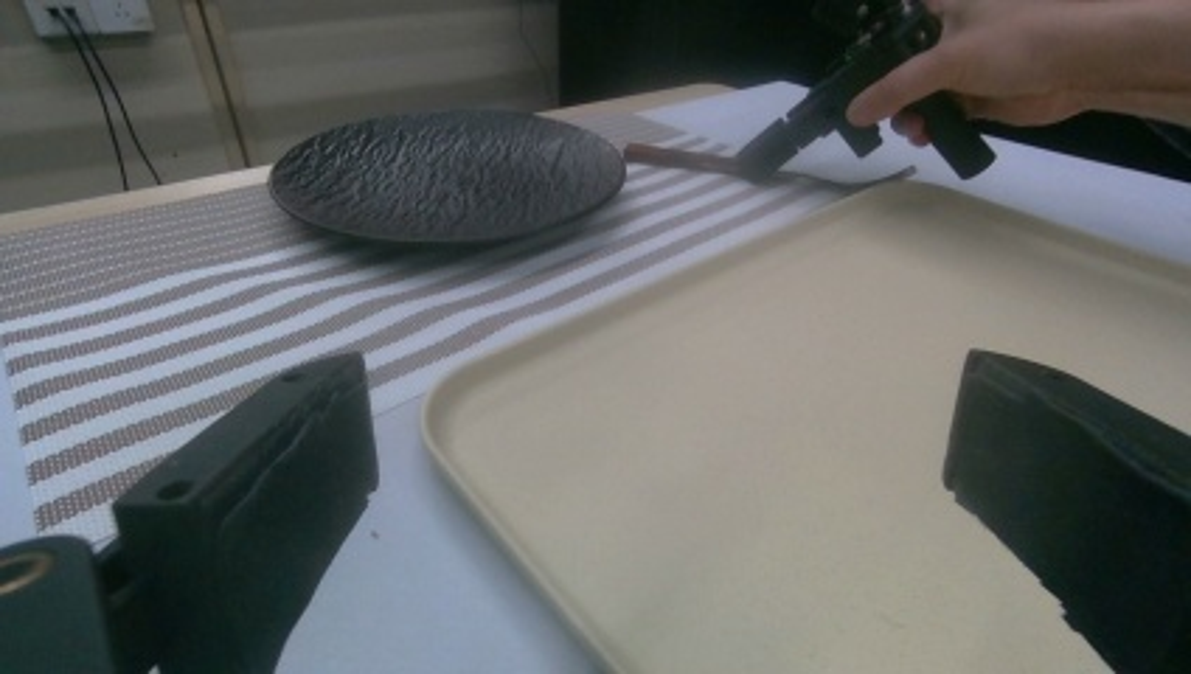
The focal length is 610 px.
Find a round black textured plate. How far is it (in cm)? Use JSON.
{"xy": [462, 175], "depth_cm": 39.8}
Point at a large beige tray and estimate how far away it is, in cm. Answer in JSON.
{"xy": [692, 447], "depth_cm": 21.9}
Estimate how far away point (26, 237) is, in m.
0.326
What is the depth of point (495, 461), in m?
0.208
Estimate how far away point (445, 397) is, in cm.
22.5
